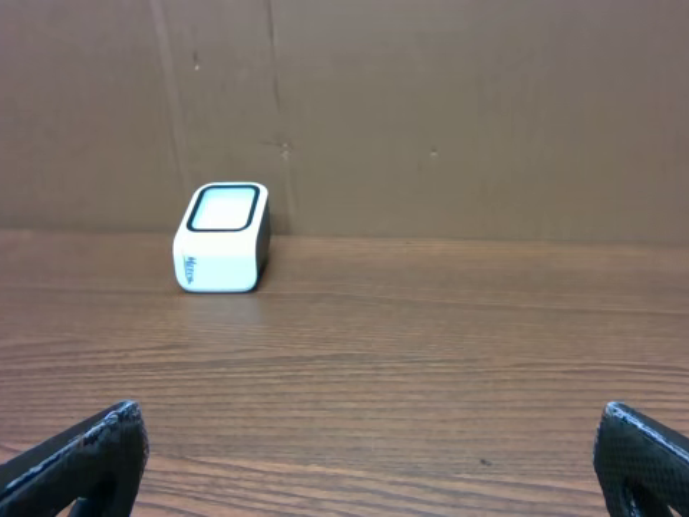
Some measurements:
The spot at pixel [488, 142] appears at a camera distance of 56.6 centimeters.
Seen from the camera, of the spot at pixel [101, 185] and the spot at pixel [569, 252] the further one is the spot at pixel [101, 185].
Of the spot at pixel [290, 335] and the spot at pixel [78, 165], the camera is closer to the spot at pixel [290, 335].
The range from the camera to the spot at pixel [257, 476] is 30.1 centimeters.
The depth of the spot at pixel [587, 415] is 33.0 centimeters.
